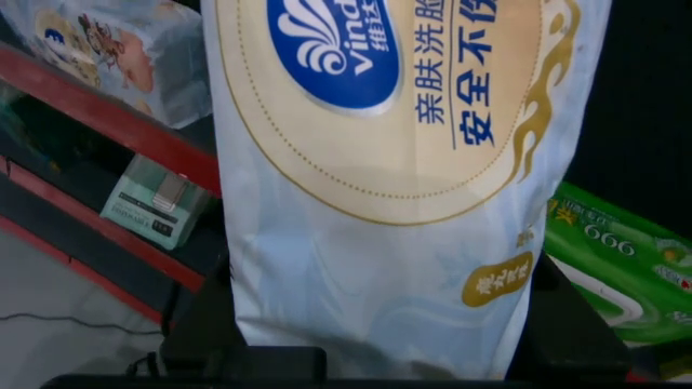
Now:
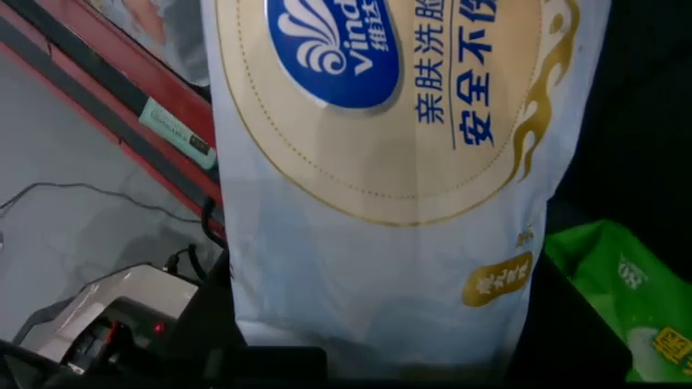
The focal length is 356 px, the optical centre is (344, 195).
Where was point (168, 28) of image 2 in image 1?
[155, 77]
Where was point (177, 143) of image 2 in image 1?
[140, 230]
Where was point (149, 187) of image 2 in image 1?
[103, 304]
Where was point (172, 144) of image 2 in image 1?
[135, 232]
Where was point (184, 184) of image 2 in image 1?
[142, 290]
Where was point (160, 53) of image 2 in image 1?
[146, 100]
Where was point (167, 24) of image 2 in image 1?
[155, 72]
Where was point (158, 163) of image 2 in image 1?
[113, 274]
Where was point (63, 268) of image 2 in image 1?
out of view
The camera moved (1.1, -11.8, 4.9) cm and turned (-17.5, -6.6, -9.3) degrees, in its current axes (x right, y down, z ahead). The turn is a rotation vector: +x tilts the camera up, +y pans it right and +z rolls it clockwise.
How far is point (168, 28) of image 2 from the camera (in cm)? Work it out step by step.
In image 1: (155, 77)
Lens distortion: small
Without the rotation = (155, 77) rotated by (17.5, 6.6, 9.3) degrees = (210, -82)
Disparity in y = -82 − 28 = -110 px
Pixels from centre = -82 − 195 = -277 px
Depth = (focal length × move down − pixels from centre × move ahead) ÷ disparity = (356 × (-11.8) − (-277) × 4.9) ÷ (-110) = (-4200.8 − (-1357.3)) ÷ (-110) = -2843.5 ÷ (-110) = 25.9 cm
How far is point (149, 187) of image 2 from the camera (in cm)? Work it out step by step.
In image 1: (103, 304)
Lens distortion: small
Without the rotation = (103, 304) rotated by (17.5, 6.6, 9.3) degrees = (160, 156)
Disparity in y = 156 − 187 = -31 px
Pixels from centre = 156 − 195 = -39 px
Depth = (focal length × move down − pixels from centre × move ahead) ÷ disparity = (356 × (-11.8) − (-39) × 4.9) ÷ (-31) = (-4200.8 − (-191.1)) ÷ (-31) = -4009.7 ÷ (-31) = 129.3 cm
